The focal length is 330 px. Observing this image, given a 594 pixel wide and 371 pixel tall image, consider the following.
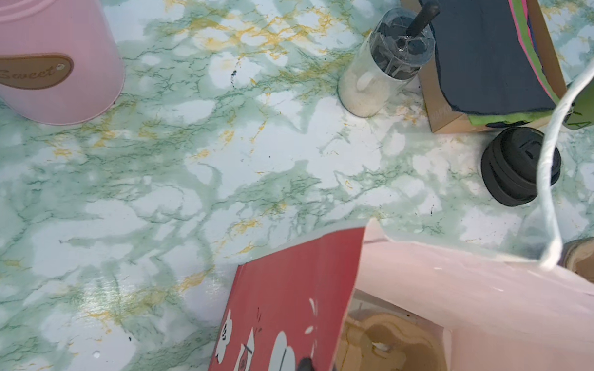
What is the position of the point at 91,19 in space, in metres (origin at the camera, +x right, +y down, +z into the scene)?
(-0.150, -0.114, 0.249)

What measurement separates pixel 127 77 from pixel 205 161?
111 mm

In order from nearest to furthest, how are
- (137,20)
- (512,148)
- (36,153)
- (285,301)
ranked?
(285,301)
(36,153)
(137,20)
(512,148)

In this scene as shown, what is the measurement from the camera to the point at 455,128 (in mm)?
428

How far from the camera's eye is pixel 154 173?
0.329 m

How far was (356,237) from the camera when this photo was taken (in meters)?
0.090

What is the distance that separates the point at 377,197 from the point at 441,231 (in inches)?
3.78

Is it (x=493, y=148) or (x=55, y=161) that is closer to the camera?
(x=55, y=161)

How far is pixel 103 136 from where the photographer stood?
32.4 cm

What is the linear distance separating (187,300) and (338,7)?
0.385 meters

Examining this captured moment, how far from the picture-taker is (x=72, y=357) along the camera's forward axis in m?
0.278

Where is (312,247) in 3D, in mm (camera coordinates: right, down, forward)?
(7, 21, 122)

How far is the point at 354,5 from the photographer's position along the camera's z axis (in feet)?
1.477

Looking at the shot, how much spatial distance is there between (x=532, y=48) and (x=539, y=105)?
0.387 ft

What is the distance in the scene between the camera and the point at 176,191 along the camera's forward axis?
331 millimetres

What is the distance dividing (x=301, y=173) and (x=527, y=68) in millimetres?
352

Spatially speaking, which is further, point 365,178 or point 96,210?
point 365,178

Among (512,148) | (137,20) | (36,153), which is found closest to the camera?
(36,153)

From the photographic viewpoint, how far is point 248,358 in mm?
156

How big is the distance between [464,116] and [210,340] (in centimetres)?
36.7

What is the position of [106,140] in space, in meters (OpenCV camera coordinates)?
(-0.182, -0.041, 0.324)

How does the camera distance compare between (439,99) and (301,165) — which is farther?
(439,99)

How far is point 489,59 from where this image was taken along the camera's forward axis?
41.3 centimetres
